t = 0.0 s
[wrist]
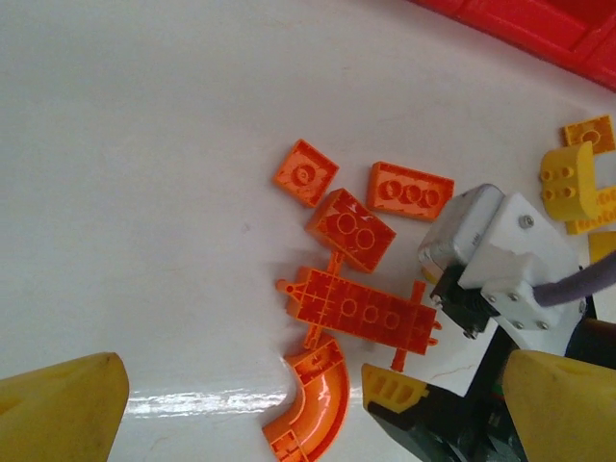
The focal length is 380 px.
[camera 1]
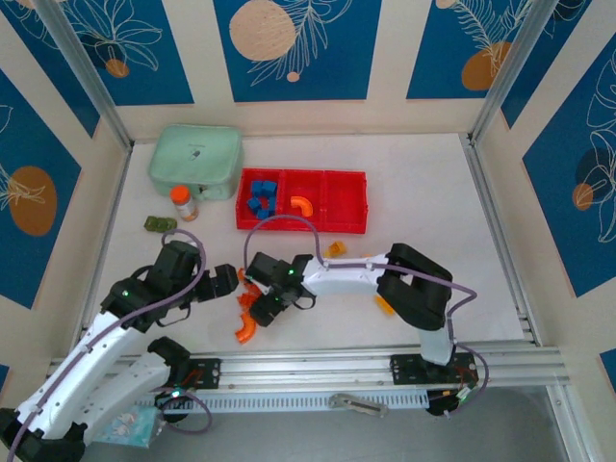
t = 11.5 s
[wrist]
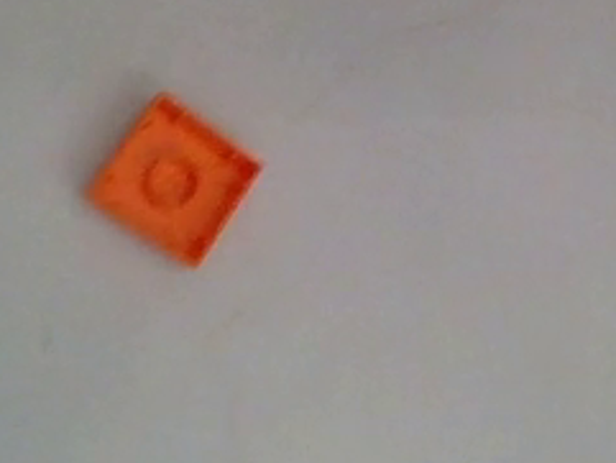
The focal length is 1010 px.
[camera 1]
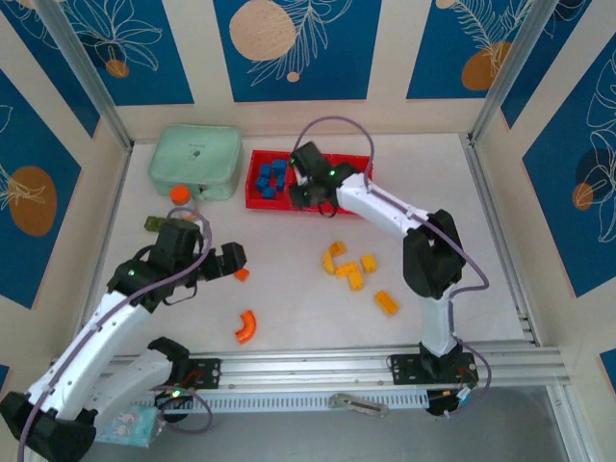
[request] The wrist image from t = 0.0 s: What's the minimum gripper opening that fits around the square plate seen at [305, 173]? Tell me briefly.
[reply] The square plate seen at [305, 173] is approximately 1.3 in in width.
